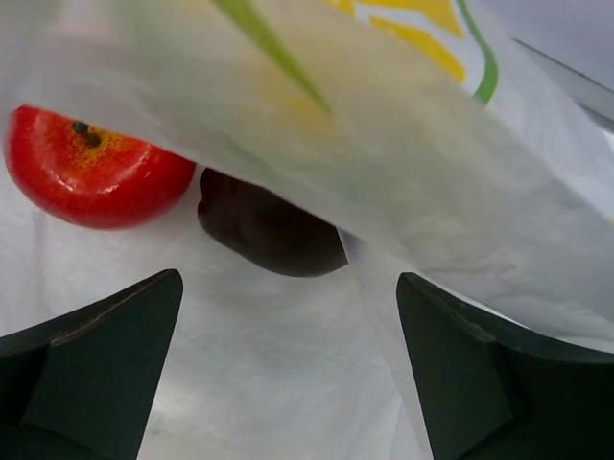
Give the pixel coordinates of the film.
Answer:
(413, 153)

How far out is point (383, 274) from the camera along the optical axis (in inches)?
9.28

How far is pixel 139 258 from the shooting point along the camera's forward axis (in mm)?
205

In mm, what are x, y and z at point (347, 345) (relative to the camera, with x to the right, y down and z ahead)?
(28, 69, 236)

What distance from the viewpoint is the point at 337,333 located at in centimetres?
23.4

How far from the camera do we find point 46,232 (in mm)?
194

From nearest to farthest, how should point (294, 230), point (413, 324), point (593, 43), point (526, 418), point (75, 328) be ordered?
1. point (526, 418)
2. point (75, 328)
3. point (413, 324)
4. point (294, 230)
5. point (593, 43)

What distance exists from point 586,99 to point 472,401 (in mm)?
279

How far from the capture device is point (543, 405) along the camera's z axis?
0.198 feet

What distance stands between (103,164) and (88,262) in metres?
0.07

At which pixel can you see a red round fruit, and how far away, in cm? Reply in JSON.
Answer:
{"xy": [91, 168], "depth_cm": 16.1}

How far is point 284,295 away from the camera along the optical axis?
0.22m

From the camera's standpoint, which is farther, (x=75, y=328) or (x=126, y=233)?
(x=126, y=233)

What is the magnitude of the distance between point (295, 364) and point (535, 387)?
17.8cm

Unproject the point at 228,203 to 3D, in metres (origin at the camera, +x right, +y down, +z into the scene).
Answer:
(-0.038, -0.017, 0.192)

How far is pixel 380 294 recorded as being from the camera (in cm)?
23.7

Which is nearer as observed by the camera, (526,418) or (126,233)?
(526,418)

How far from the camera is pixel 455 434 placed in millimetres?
95

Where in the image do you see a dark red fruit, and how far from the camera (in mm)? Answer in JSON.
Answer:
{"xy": [269, 225], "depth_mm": 187}

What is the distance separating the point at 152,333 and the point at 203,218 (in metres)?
0.09
